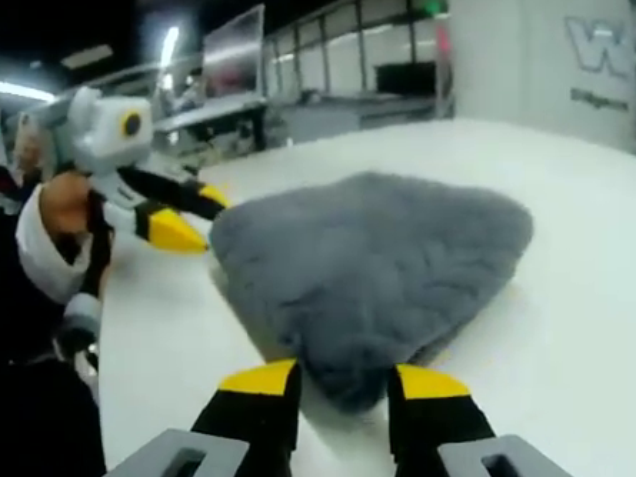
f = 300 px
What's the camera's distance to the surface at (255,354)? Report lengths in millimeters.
175 millimeters from the camera.
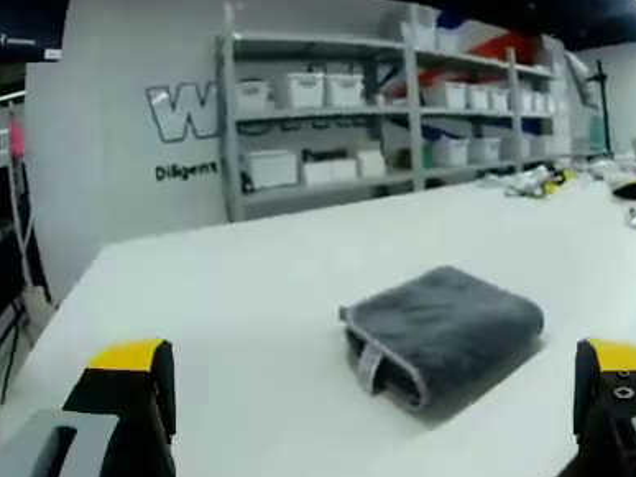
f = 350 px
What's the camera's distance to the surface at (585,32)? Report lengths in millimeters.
3732 millimeters from the camera.
